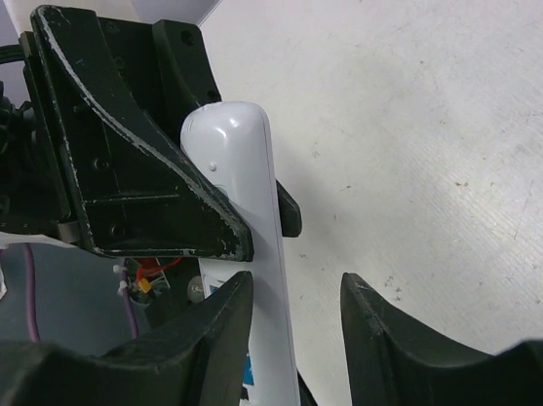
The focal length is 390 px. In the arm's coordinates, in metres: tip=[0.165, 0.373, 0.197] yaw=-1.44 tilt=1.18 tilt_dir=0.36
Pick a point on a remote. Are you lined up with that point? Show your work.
Remote: pixel (268, 258)
Spot straight below the gripper: (413, 308)
Offset right in the picture ≈ -0.009 m
Offset up in the picture ≈ 0.008 m
Picture right, in the arm's axes = (cos(yaw), sin(yaw)) = (cos(-1.44), sin(-1.44)) = (0.130, -0.991)
Picture up, in the arm's axes = (-sin(yaw), cos(yaw)) = (0.991, 0.130)
Move = offset right * picture right + offset up * picture up = -0.009 * (0.130, -0.991) + 0.008 * (0.991, 0.130) = (0.007, 0.010) m
New position = tip + move = (0.165, 0.373) + (0.007, 0.010) = (0.172, 0.383) m
Distance to move = sqrt(0.007^2 + 0.010^2) = 0.012 m
Lined up (within 0.02 m)? 0.012 < 0.02, so yes
